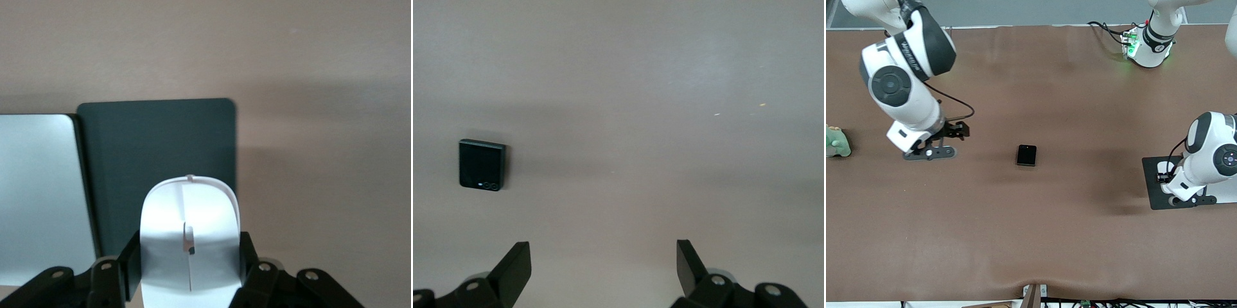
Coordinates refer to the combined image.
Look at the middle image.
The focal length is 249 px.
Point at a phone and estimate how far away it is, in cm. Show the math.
Pixel: (482, 164)
Endpoints: (477, 188), (484, 141)
Size in pixels = sqrt((484 - 477)**2 + (188 - 141)**2) = 48 px
Real size ~ 8.4 cm
Depth = focal length * real size / size in pixels = 249 * 8.4 / 48 = 43.6 cm
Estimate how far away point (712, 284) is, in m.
0.101
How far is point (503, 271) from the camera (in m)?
0.115
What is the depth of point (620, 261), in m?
0.502
